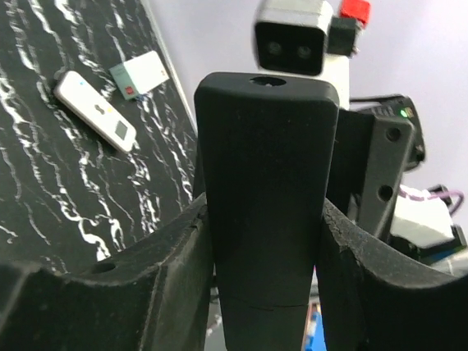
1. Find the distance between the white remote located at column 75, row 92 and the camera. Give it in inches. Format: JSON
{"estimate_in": 18.2}
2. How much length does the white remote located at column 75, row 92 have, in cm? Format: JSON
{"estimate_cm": 13.3}
